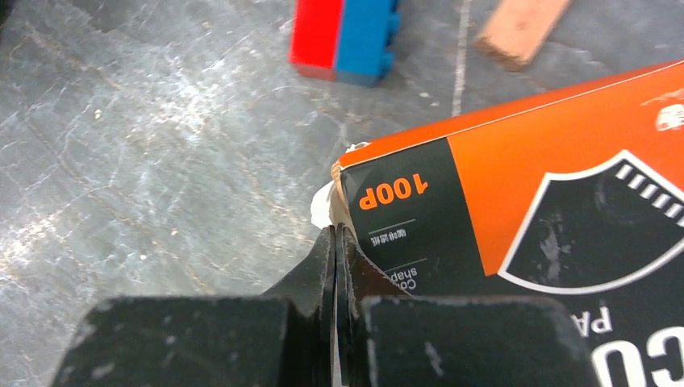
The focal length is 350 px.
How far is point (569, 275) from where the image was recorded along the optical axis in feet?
0.43

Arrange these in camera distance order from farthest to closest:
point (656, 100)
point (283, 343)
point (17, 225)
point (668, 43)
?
point (17, 225) → point (668, 43) → point (656, 100) → point (283, 343)

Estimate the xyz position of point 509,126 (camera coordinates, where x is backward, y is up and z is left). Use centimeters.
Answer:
(-12.6, 2.5, -6.1)

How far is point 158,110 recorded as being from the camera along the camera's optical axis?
18.1cm

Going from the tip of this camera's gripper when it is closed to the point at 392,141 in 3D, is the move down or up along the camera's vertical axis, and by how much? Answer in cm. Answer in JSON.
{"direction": "up", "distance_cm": 3.7}

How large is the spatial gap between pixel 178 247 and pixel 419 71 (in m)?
0.16

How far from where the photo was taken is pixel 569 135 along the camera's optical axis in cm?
12.6

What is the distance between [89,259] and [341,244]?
160 mm

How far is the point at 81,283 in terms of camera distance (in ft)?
0.64

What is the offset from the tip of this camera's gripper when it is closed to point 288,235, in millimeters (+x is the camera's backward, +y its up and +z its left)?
(-39, -5, 26)

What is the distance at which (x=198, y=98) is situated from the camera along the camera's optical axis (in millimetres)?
179

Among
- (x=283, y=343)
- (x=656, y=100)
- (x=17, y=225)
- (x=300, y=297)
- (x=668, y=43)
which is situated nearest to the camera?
(x=283, y=343)

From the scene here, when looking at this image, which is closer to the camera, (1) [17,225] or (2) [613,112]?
(2) [613,112]

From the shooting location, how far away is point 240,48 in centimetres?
17.5

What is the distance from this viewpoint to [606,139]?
12.5 cm

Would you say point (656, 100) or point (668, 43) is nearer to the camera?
point (656, 100)

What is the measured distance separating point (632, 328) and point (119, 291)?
0.808 feet

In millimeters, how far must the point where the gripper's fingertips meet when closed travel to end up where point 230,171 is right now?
72

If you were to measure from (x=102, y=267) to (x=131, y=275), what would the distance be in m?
0.02

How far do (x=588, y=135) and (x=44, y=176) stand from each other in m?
0.26

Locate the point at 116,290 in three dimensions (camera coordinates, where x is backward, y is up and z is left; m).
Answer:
(-0.196, -0.055, 0.127)

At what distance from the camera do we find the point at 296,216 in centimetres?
18.7

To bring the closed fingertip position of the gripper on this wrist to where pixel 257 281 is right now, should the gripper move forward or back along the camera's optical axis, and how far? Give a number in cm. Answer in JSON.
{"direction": "forward", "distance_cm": 4.3}

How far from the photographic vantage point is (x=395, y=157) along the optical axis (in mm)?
129

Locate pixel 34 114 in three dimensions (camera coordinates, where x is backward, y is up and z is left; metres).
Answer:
(-0.183, 0.043, 0.162)

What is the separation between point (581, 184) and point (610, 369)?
0.245ft
